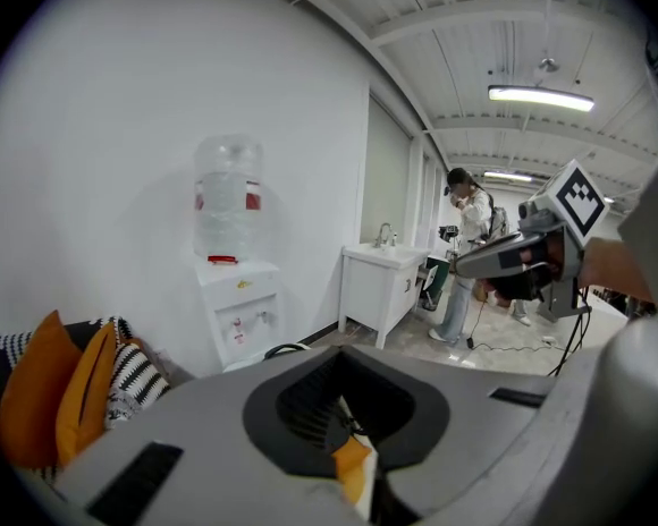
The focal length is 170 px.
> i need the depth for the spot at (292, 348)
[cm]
60.7cm
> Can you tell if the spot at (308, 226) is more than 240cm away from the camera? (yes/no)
no
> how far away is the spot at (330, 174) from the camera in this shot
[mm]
1112mm
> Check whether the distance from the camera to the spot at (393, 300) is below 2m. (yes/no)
yes
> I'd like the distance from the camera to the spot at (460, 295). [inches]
47.5in
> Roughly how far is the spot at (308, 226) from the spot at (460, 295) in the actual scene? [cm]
133.7cm
